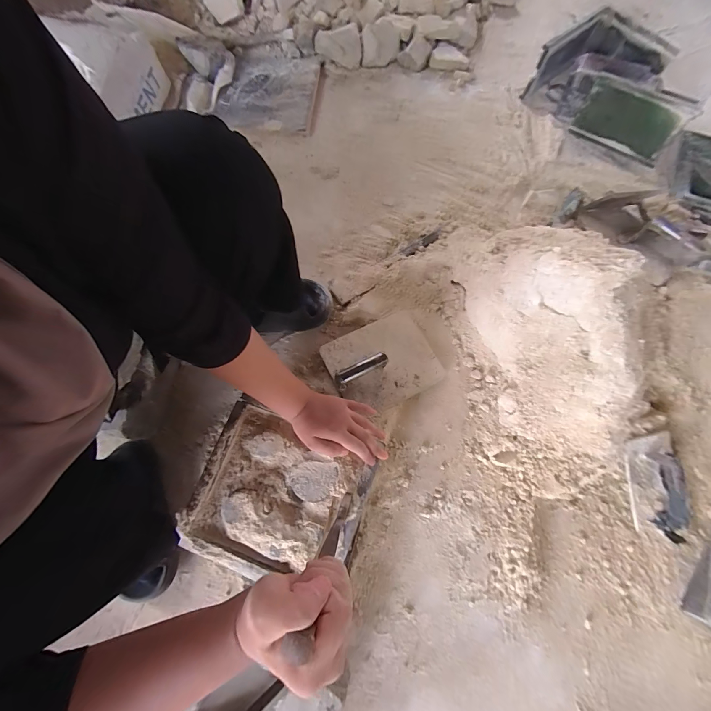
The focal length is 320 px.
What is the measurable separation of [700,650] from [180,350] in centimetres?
92.2

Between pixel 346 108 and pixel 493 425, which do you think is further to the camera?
pixel 346 108

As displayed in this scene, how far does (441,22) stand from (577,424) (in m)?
1.003

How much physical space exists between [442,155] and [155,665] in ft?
3.143

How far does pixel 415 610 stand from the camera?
541 millimetres

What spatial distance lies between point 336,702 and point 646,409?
69.3cm

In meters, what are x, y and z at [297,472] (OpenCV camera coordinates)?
(-0.087, 0.175, 0.480)

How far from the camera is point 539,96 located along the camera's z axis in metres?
0.792

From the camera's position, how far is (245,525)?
45.9 centimetres

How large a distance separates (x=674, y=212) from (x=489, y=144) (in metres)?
0.445

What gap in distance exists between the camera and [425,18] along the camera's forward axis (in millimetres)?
794

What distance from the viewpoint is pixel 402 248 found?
0.689 meters

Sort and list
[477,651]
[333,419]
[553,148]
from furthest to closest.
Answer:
[553,148] → [477,651] → [333,419]

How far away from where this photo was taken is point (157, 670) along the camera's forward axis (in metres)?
0.223

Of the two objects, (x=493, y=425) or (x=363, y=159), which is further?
(x=363, y=159)

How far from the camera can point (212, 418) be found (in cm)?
61.8

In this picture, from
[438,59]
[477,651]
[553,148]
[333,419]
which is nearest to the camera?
[333,419]

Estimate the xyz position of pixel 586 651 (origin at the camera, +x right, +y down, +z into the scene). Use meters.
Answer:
(0.383, 0.491, 0.530)

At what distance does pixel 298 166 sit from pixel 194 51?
0.369m

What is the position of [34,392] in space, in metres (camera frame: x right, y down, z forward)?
(-0.181, 0.021, 0.180)

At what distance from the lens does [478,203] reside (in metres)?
0.729

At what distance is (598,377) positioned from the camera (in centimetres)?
50.7

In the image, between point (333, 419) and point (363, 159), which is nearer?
point (333, 419)
